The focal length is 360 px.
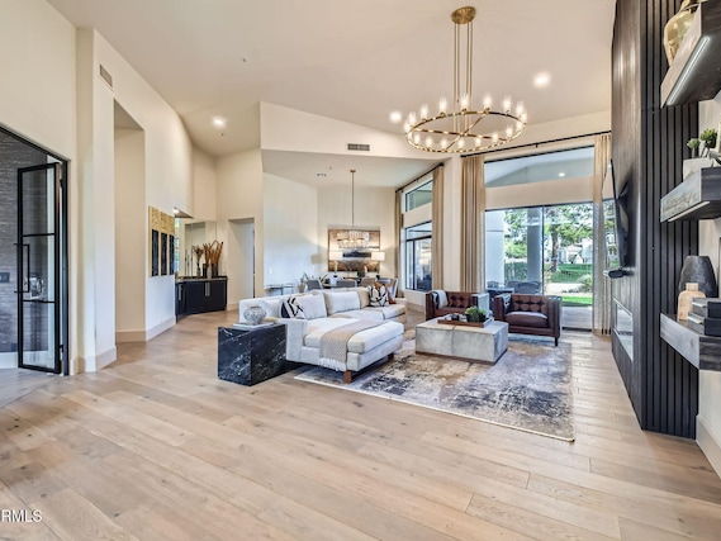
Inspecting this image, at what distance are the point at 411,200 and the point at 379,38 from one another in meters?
6.52

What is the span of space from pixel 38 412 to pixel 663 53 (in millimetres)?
5935

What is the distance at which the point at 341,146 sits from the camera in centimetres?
738

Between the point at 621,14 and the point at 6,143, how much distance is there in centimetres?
708

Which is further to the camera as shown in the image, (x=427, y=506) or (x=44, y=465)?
(x=44, y=465)

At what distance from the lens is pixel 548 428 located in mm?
2871

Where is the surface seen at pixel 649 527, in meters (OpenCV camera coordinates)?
(1.42, 1.26, 1.80)

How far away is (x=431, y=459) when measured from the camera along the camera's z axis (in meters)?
2.40

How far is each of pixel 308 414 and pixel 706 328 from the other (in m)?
2.67

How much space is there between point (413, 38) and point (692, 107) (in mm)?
3159

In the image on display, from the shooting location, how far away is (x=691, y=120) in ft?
8.90

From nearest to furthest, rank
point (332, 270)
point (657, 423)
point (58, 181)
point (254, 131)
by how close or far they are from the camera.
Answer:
point (657, 423)
point (58, 181)
point (254, 131)
point (332, 270)

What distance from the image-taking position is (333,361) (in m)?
4.07

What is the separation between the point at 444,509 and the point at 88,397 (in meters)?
3.47

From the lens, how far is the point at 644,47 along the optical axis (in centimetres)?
291

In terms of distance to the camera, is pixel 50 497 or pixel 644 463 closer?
pixel 50 497

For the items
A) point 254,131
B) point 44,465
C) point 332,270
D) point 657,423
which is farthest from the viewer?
point 332,270

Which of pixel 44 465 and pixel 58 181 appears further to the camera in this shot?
pixel 58 181

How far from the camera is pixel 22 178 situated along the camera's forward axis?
4.24 metres

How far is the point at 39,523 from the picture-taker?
179 cm

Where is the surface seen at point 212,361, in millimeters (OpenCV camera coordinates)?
(-1987, 1220, 4795)

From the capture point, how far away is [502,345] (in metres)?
5.11

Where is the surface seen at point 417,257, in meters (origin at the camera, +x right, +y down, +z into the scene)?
(1.65, -0.37, 10.55)
